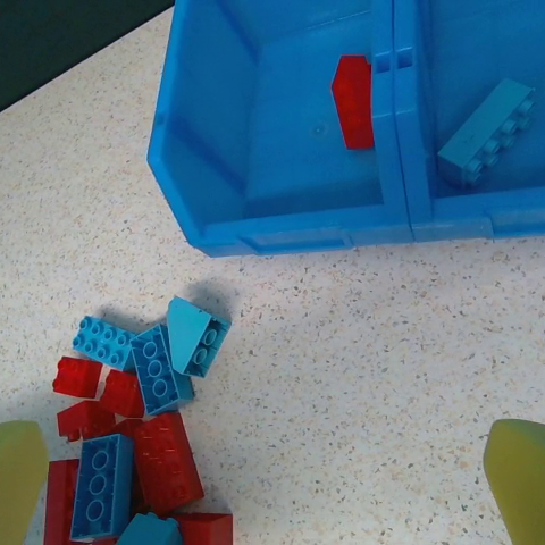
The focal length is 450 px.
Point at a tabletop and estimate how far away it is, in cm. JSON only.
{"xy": [369, 375], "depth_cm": 29.4}
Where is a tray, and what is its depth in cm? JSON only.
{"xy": [278, 233], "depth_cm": 29.3}
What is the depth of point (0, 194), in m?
0.540
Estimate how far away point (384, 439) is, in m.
0.279
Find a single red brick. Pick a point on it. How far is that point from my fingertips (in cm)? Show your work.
Where the fingertips would meet: at (263, 442), depth ≈ 9.3 cm
Single red brick: at (352, 102), depth ≈ 32.7 cm
Forward = object depth − fingertip depth = 32.7 − 9.3 = 23.4 cm
Right of the fingertips ≈ 6.9 cm
Down from the fingertips ≈ -16.3 cm
Straight-line distance = √(forward² + right² + down²) = √(23.4² + 6.9² + (-16.3)²) = 29.3 cm
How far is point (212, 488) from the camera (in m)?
0.317
